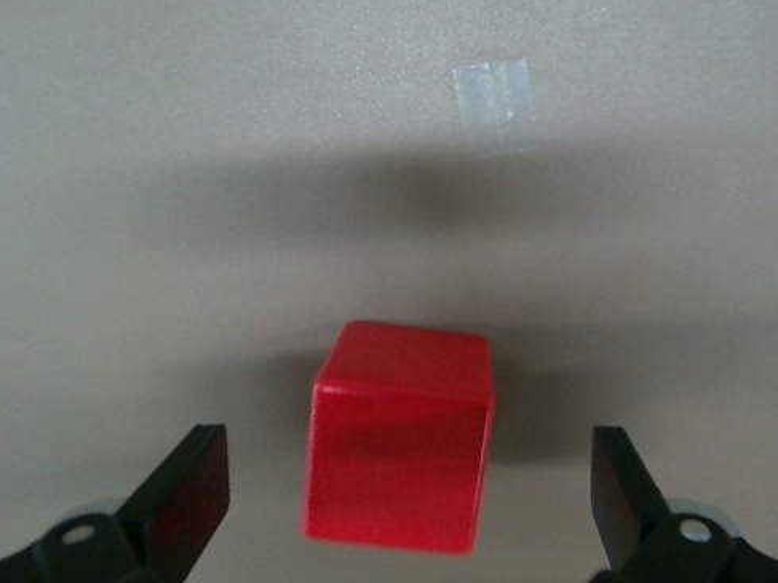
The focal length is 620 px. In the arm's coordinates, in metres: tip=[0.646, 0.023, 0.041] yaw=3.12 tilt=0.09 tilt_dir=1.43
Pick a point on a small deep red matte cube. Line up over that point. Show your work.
Small deep red matte cube: at (404, 398)
Where the gripper would land: (412, 433)
Offset right in the picture: about -0.002 m
Offset up in the picture: about 0.010 m
Picture right, in the arm's axes = (cos(yaw), sin(yaw)) = (cos(3.12), sin(3.12)) = (-1.000, 0.022)
Picture up, in the arm's axes = (-sin(yaw), cos(yaw)) = (-0.022, -1.000)
Move = offset right * picture right + offset up * picture up = -0.002 * (-1.000, 0.022) + 0.010 * (-0.022, -1.000) = (0.002, -0.010) m
New position = tip + move = (0.646, 0.023) + (0.002, -0.010) = (0.648, 0.013) m
Length of the move = sqrt(0.002^2 + (-0.010)^2) = 0.010 m
Lined up before the move (within 0.02 m)? 0.010 < 0.02, so yes
